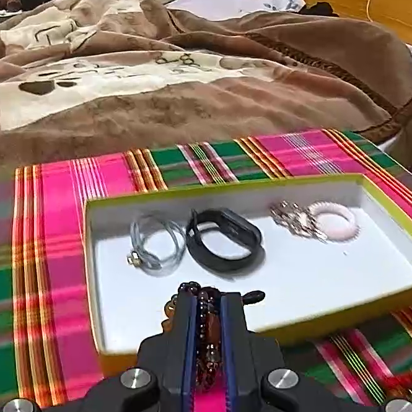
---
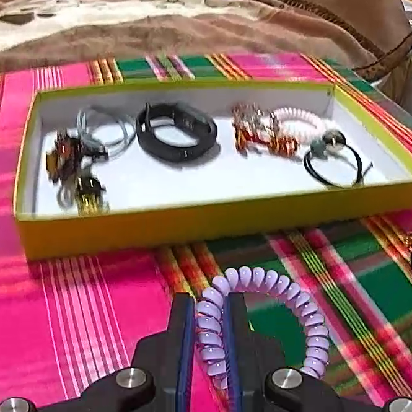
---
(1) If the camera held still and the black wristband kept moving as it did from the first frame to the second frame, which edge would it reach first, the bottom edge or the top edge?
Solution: the top edge
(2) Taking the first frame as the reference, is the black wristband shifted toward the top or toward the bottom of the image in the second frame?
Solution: toward the top
